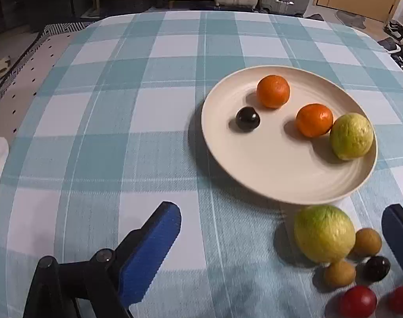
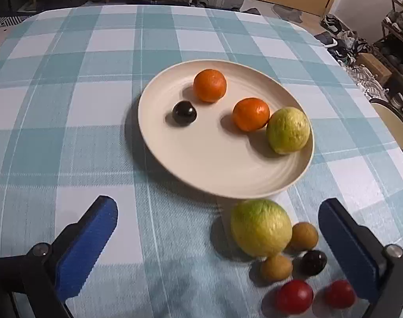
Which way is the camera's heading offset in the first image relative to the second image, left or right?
left

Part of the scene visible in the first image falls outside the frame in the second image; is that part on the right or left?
left

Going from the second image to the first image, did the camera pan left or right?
left

